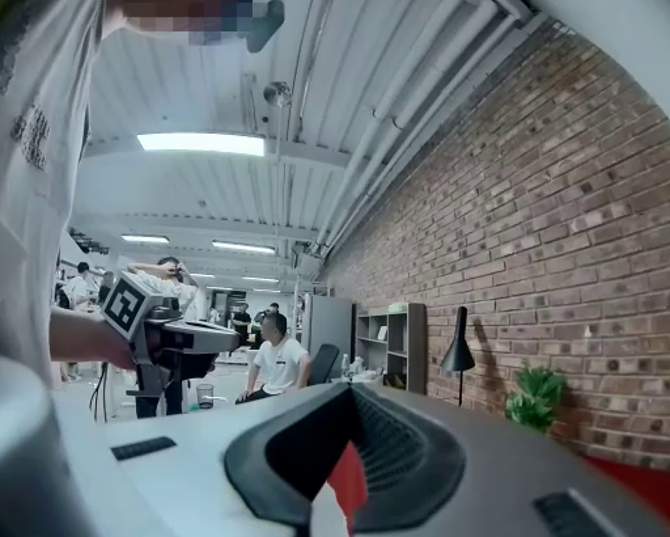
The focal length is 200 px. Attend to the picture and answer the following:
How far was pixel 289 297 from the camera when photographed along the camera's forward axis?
5.012 meters

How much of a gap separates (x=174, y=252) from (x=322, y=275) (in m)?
3.973

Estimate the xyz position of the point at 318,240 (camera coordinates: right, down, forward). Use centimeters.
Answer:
(-27.9, -48.1, 336.9)

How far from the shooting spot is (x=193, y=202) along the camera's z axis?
9.790 feet

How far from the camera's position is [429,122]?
1263 mm

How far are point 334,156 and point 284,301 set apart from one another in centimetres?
387.0

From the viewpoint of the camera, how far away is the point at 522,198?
2.037 feet

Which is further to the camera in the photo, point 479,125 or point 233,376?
point 233,376

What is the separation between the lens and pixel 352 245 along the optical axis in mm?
2898

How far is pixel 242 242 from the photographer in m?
4.199

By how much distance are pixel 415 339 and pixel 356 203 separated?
1.692 meters

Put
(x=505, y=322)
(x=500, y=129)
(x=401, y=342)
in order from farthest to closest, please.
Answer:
1. (x=401, y=342)
2. (x=500, y=129)
3. (x=505, y=322)

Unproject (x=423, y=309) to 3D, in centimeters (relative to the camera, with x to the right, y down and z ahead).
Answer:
(57.0, 26.1, 118.1)

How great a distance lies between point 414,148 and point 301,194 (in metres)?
1.797

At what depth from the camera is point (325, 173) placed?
7.914ft

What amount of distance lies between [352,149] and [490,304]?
6.501ft

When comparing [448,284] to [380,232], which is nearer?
[448,284]

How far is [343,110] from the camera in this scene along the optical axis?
61.00 inches

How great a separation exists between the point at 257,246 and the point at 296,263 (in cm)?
92.9

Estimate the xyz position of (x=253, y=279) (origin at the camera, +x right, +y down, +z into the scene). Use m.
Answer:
(-2.100, 0.261, 4.907)

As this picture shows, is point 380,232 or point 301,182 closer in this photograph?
point 380,232

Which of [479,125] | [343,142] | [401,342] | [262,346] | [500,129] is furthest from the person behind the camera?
[343,142]

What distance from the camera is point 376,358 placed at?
1.761m
